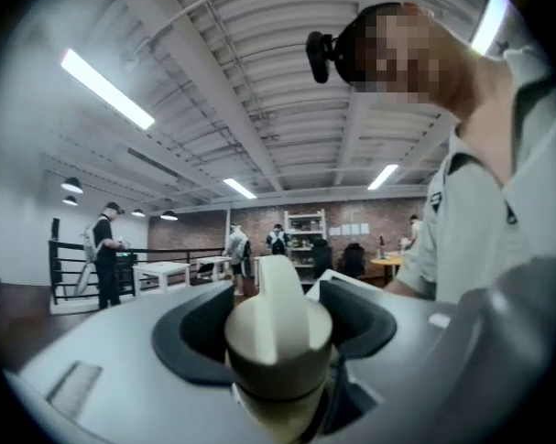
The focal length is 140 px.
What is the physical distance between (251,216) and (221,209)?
1172 millimetres

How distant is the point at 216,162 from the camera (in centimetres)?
277.1

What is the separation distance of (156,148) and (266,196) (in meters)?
2.951

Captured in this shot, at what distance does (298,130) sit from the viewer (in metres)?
1.954

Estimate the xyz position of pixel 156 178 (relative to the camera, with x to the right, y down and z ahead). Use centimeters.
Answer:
(-288.5, -101.7, 251.6)

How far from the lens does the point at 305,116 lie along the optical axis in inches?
65.96

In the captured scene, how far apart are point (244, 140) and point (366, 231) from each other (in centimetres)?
382.5

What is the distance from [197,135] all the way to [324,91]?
2067 mm

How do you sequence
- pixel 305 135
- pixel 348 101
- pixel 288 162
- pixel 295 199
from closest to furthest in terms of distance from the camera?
pixel 348 101 < pixel 305 135 < pixel 288 162 < pixel 295 199

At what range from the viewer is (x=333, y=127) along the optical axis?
1861 millimetres

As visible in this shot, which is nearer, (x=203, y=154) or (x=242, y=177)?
(x=203, y=154)

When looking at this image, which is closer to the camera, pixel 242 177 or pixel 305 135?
pixel 305 135

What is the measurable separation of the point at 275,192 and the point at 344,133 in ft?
7.911

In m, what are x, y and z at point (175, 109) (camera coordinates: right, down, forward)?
(-1.412, -1.545, 1.276)

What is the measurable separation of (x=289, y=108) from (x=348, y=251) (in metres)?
3.347

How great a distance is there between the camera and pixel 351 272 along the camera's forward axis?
324.4 cm

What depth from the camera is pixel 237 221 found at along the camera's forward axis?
4.431m

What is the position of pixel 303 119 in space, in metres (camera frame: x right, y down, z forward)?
(0.389, -1.515, 1.726)

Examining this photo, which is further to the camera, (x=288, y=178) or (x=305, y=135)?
(x=288, y=178)

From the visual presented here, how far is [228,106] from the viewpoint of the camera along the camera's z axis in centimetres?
118.6

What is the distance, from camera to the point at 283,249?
278.0cm

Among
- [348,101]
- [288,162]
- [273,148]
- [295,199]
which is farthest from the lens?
[295,199]

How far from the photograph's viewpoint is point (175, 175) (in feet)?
8.733
